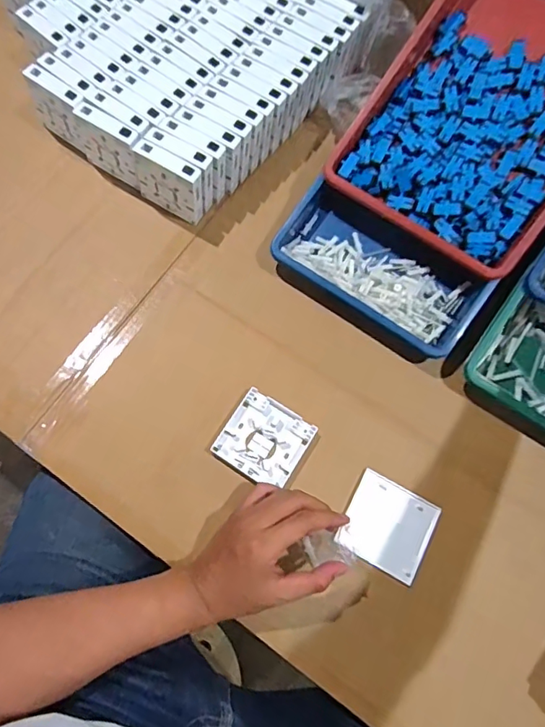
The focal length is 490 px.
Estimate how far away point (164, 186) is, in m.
0.594
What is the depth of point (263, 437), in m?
0.534
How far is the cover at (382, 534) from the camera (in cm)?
51.1
